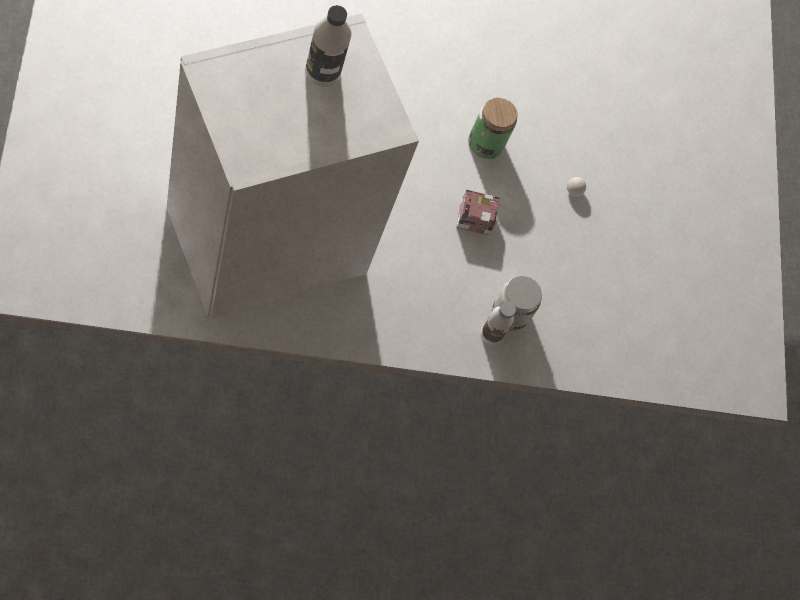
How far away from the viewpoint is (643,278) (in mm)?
3007

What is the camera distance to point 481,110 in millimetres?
2968

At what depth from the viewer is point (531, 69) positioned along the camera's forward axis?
3162 mm

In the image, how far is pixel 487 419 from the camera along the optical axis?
3.769 meters

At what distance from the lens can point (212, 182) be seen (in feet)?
8.008

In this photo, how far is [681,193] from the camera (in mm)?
3106

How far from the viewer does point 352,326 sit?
2846mm

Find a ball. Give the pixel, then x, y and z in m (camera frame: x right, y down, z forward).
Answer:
[576,186], at (0.357, -0.230, 3.022)

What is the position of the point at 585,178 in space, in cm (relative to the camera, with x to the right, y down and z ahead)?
(38.2, -25.1, 307.7)

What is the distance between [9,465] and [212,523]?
493mm

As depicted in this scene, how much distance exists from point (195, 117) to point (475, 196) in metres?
0.719

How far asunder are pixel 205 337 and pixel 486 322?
532 mm

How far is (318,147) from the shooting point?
94.12 inches

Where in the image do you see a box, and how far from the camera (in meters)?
[477,212], 2.934 meters

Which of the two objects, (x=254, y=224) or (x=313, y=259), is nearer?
(x=254, y=224)

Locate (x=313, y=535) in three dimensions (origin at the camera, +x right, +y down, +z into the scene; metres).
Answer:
(-0.207, 0.563, 3.565)

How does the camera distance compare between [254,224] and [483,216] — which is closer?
[254,224]

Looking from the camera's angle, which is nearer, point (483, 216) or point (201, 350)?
point (483, 216)

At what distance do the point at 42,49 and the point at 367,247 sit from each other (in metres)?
0.786
